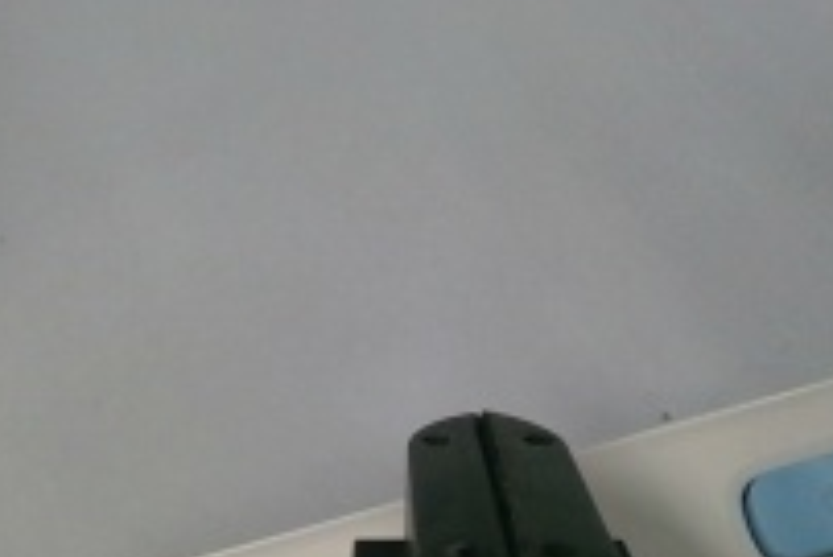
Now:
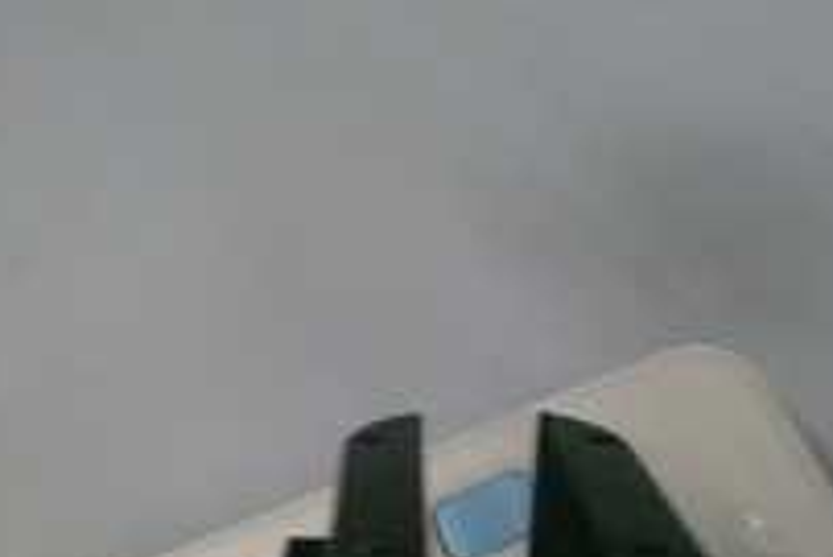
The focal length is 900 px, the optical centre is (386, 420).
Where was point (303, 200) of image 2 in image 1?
[542, 83]
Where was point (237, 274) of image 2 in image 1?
[454, 168]
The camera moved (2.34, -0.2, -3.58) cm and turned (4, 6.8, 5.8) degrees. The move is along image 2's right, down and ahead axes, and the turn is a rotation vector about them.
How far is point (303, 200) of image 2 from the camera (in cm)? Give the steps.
In image 1: (542, 83)
Lens distortion: small
Without the rotation = (542, 83) rotated by (-4, -6.8, -5.8) degrees = (401, 148)
Shift in x = 401 − 303 = 98 px
Pixels from centre = 401 − 386 = 15 px
Depth = (focal length × move right − pixels from centre × move ahead) ÷ shift = (900 × 2.34 − 15 × (-3.58)) ÷ 98 = (2106 − (-53.7)) ÷ 98 = 2159.7 ÷ 98 = 22.0 cm
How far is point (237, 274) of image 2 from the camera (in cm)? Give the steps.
In image 1: (454, 168)
Lens distortion: small
Without the rotation = (454, 168) rotated by (-4, -6.8, -5.8) degrees = (325, 234)
Shift in x = 325 − 237 = 88 px
Pixels from centre = 325 − 386 = -61 px
Depth = (focal length × move right − pixels from centre × move ahead) ÷ shift = (900 × 2.34 − (-61) × (-3.58)) ÷ 88 = (2106 − 218.38) ÷ 88 = 1887.62 ÷ 88 = 21.5 cm
